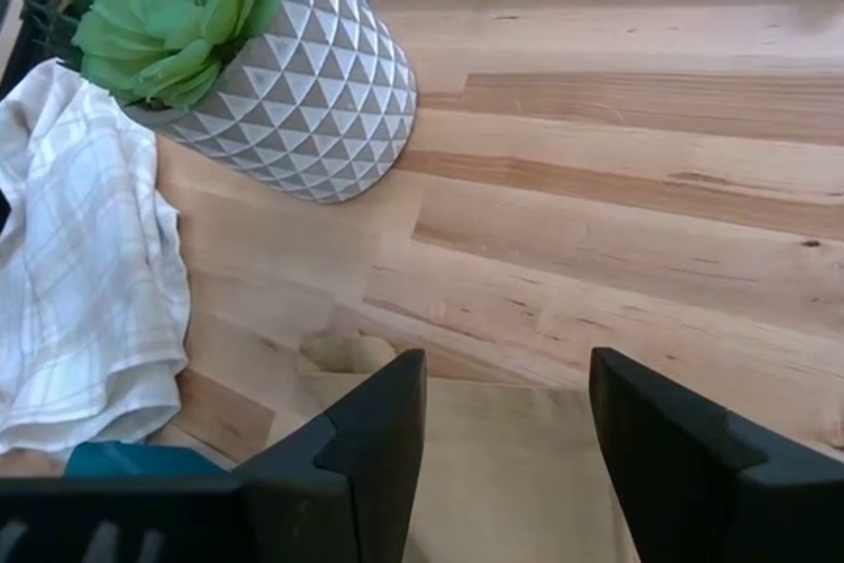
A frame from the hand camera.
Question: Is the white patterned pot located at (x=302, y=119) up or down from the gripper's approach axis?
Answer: In the gripper's frame, the vertical direction toward the white patterned pot located at (x=302, y=119) is up.

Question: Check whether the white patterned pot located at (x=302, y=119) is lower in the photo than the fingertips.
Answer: Nope.

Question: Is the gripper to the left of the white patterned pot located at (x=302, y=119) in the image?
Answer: nope

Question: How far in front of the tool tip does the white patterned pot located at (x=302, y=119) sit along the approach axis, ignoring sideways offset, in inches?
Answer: The approach-axis offset between the TCP and the white patterned pot located at (x=302, y=119) is 7.1 inches.

